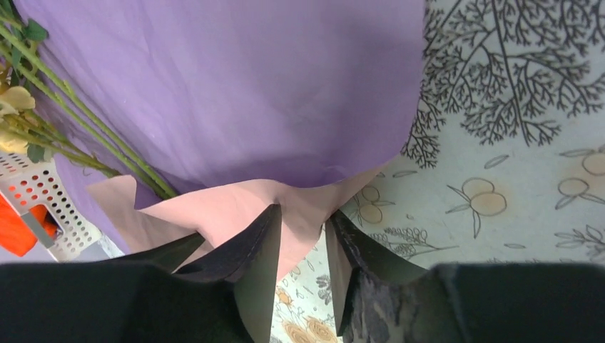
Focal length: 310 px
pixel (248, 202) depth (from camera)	17.9 centimetres
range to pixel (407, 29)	8.9 centimetres
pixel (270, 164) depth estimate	16.0 centimetres
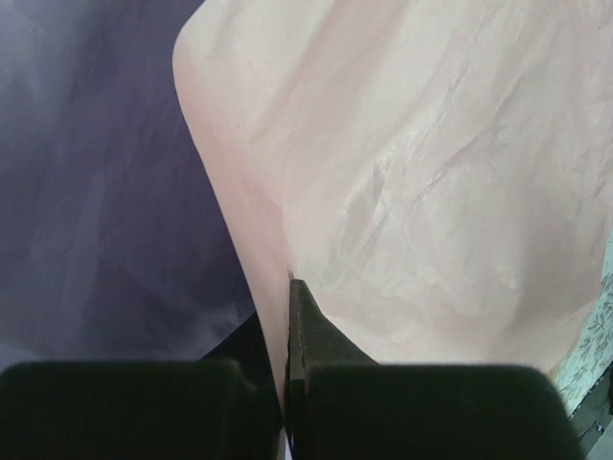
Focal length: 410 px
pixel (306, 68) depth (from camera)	13.7 centimetres
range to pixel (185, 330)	13.5 centimetres
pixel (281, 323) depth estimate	10.0 centimetres
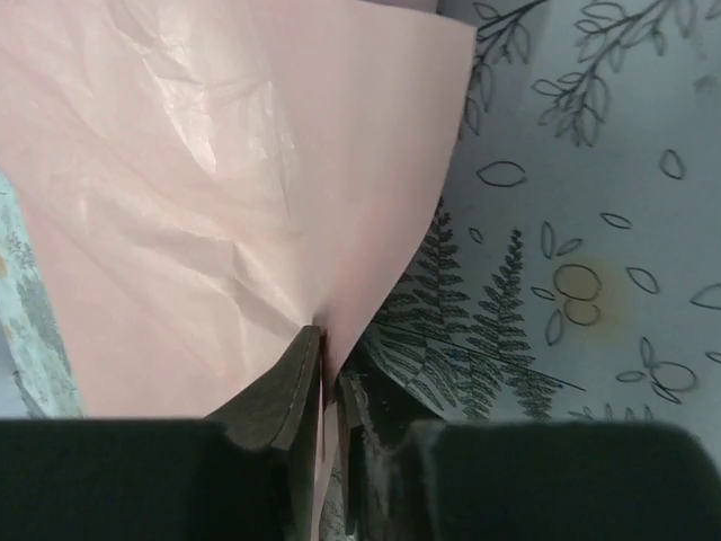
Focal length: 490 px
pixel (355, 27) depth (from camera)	11.0 centimetres
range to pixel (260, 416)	7.8 centimetres
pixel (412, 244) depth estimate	12.3 centimetres
